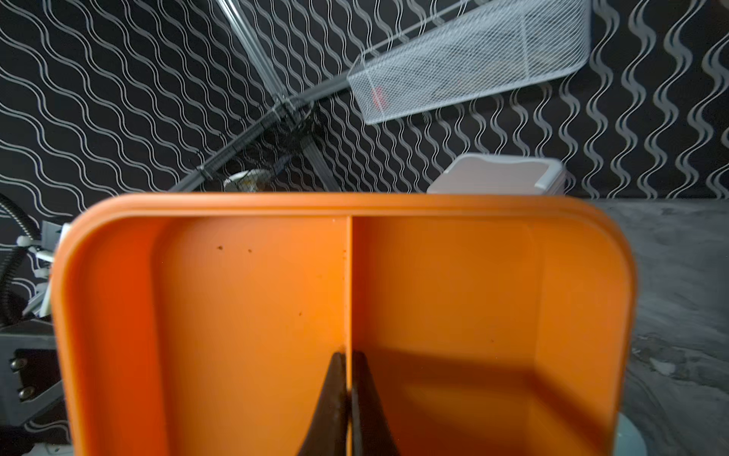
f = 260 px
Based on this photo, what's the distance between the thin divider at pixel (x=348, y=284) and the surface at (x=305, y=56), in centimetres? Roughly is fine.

80

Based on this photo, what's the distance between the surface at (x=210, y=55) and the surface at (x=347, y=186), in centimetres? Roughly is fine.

57

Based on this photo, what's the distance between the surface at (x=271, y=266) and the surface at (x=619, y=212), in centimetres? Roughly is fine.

69

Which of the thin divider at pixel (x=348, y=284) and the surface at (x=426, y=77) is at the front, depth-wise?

thin divider at pixel (x=348, y=284)

